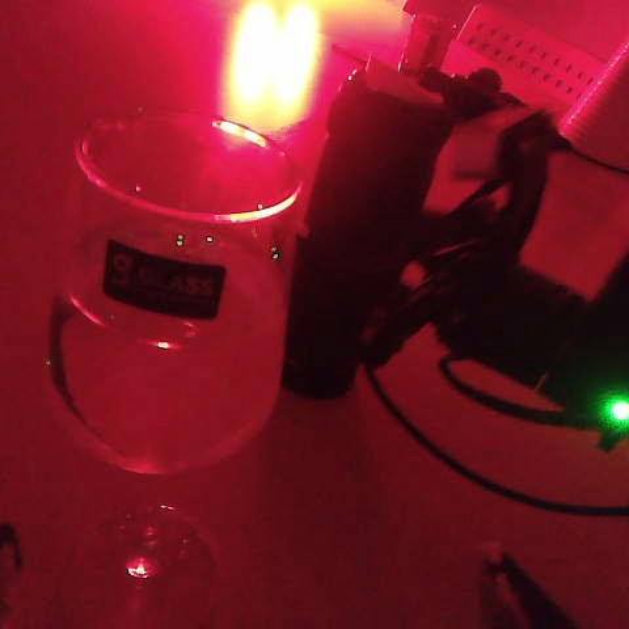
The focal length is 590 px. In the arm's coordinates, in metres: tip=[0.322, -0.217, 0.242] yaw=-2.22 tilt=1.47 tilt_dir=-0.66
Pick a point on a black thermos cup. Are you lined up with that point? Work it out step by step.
Black thermos cup: at (385, 140)
Where the gripper would land if lowered vertically: below the image
Offset right in the image ≈ 0.049 m
Offset up in the image ≈ 0.244 m
Image right, in the arm's axes = (cos(yaw), sin(yaw)) = (cos(-2.22), sin(-2.22)) = (-0.605, -0.797)
Image up, in the arm's axes = (-sin(yaw), cos(yaw)) = (0.797, -0.605)
Move = offset right × image right + offset up × image up = 0.049 × (-0.605, -0.797) + 0.244 × (0.797, -0.605) = (0.165, -0.187) m
Target = tip + move = (0.322, -0.217) + (0.165, -0.187) = (0.487, -0.404) m
Length of the move = √(0.165² + (-0.187)²) = 0.249 m
Lined up (within 0.02 m)? 0.249 ≥ 0.02, so no
